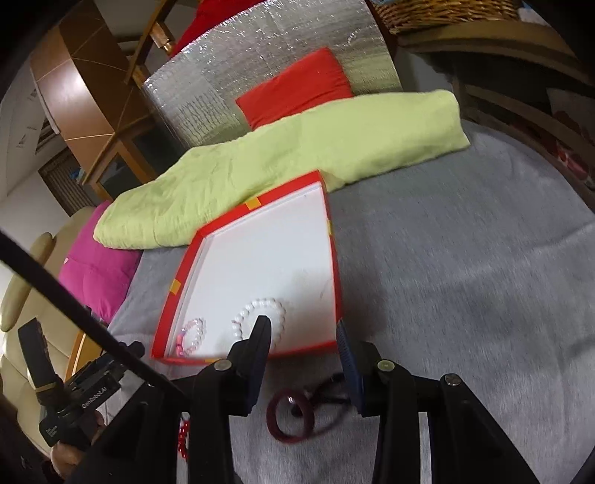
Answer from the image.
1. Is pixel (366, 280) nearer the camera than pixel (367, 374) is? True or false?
False.
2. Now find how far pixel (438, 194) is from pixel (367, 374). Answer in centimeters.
26.5 cm.
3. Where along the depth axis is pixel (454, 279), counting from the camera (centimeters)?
17.7 cm.
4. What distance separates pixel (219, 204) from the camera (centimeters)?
39.3 cm.
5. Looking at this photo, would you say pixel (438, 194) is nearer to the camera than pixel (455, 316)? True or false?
False.
